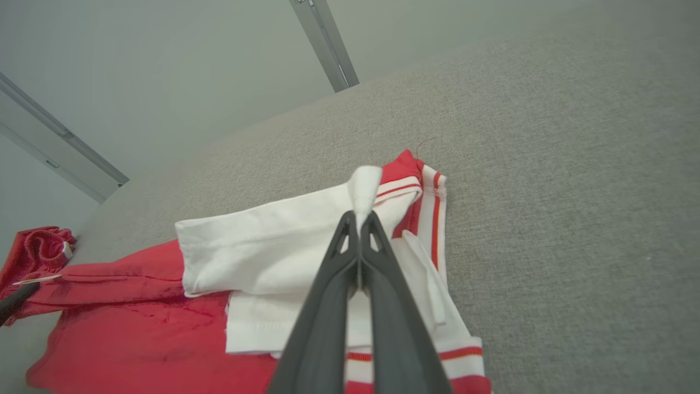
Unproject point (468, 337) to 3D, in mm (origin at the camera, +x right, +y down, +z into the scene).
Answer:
(55, 66, 123)

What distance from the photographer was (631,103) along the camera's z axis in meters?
0.181

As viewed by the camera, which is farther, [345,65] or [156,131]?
[156,131]

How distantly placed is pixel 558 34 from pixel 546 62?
6.9 cm

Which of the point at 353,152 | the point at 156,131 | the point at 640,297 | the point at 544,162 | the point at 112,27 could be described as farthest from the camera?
the point at 156,131

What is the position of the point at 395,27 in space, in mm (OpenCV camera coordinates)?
(107, -392, 624)

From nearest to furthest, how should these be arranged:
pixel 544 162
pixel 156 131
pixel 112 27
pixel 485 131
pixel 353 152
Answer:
pixel 544 162 → pixel 485 131 → pixel 353 152 → pixel 112 27 → pixel 156 131

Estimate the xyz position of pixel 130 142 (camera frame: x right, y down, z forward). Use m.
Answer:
(-0.790, -0.189, 0.948)

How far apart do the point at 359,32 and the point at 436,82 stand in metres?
0.435

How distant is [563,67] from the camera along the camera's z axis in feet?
0.776

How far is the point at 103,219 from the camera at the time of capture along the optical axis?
1.552 feet

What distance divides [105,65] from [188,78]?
0.836 feet

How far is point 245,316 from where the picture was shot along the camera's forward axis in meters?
0.159

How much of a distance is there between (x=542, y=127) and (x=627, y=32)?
0.166m

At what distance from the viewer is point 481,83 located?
26.5 centimetres

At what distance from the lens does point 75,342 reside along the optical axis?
245mm

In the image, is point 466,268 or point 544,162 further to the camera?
point 544,162

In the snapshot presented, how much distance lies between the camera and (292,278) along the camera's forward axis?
143 mm

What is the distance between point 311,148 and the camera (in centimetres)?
30.8

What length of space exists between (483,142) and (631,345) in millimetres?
147

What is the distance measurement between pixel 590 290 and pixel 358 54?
691 mm

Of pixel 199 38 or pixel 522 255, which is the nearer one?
pixel 522 255

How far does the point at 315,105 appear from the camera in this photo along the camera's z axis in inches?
16.17
